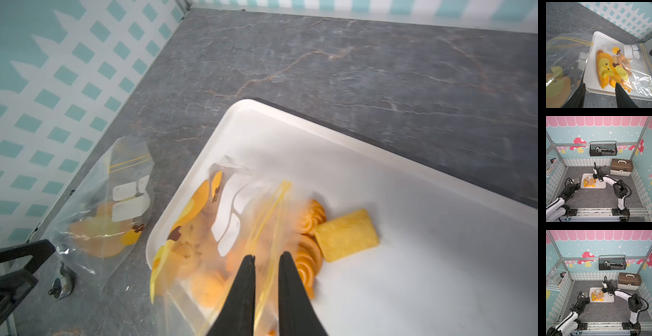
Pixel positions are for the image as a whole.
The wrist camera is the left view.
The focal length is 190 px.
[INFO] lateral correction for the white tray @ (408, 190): 6 inches right
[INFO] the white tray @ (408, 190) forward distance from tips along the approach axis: 4 inches
